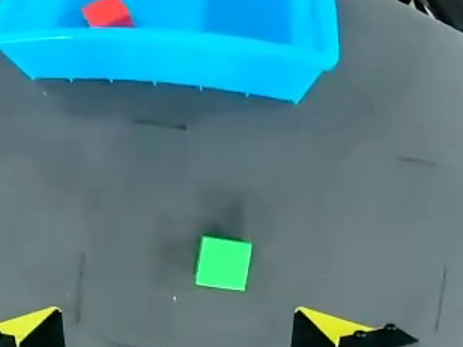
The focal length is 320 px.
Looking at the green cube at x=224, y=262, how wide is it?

Around 30 millimeters

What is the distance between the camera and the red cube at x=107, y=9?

Around 198 millimeters

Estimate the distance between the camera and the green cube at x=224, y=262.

Around 180 millimeters

